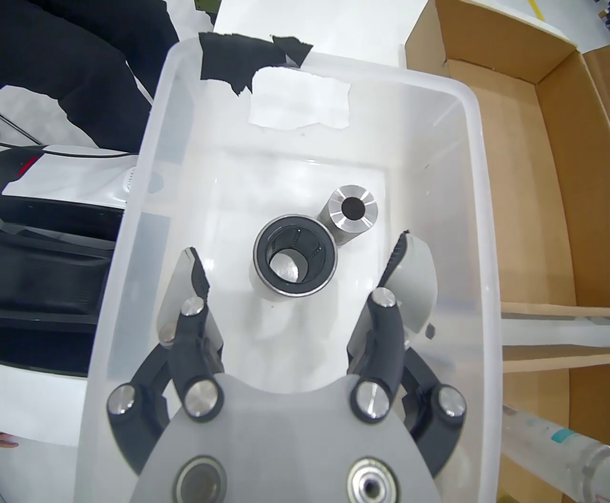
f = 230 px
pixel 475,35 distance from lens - 24 cm
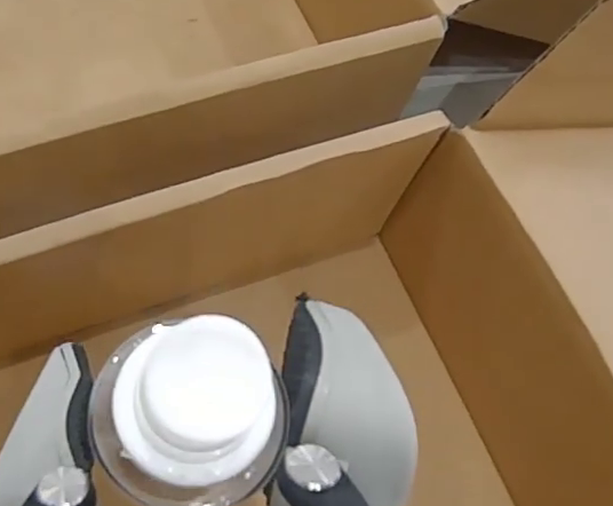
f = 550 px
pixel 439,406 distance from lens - 22 cm
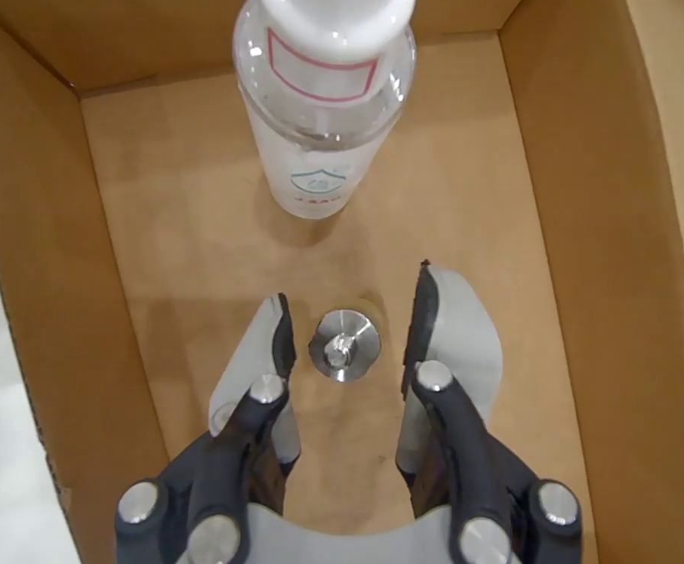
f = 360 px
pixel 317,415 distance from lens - 17 cm
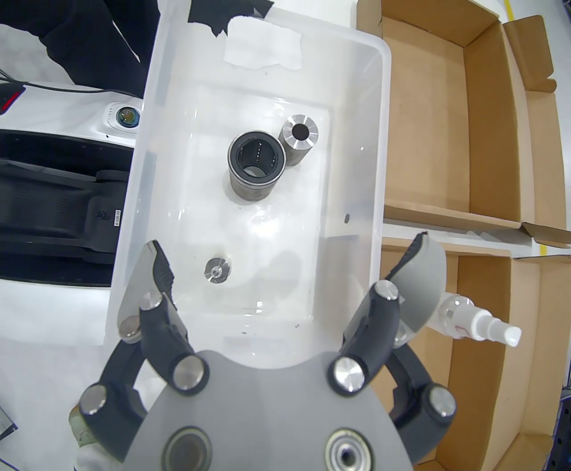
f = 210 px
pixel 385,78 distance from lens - 18 cm
